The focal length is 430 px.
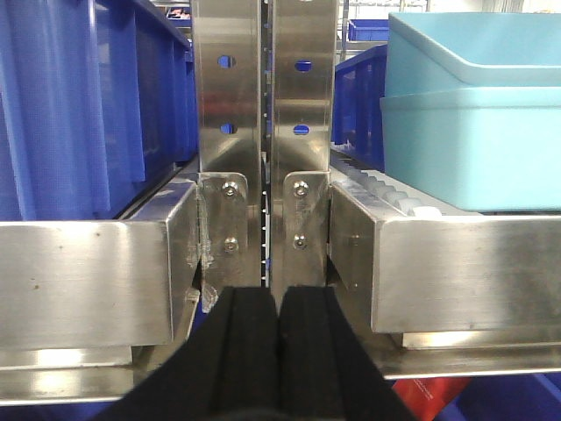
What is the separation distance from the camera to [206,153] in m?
0.313

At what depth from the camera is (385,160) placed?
0.538 m

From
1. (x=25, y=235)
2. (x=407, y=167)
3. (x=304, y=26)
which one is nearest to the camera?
(x=25, y=235)

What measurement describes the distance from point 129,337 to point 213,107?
0.536 feet

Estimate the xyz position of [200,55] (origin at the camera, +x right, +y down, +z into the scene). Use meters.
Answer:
(-0.047, -0.092, 0.294)

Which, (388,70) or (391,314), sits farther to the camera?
(388,70)

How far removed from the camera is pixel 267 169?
330 millimetres

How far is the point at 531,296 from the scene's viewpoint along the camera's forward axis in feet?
0.789

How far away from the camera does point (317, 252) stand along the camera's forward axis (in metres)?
0.348

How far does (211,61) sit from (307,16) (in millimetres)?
74

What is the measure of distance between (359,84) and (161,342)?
0.517m

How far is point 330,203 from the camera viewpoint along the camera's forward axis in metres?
0.349

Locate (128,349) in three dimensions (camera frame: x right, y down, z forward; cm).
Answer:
(-8.5, 9.5, 26.2)

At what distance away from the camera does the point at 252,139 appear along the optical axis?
0.323 metres

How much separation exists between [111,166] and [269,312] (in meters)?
0.227

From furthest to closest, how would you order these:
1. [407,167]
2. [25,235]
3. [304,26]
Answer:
1. [407,167]
2. [304,26]
3. [25,235]

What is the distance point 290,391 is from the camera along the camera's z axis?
7.3 centimetres

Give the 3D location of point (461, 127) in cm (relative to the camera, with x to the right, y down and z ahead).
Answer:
(15.5, -5.2, 35.3)

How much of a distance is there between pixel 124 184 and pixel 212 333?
27.1cm

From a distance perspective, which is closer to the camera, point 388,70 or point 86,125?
point 86,125

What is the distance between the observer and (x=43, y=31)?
0.772ft

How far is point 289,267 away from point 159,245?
16.1 cm

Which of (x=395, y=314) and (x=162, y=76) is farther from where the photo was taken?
(x=162, y=76)
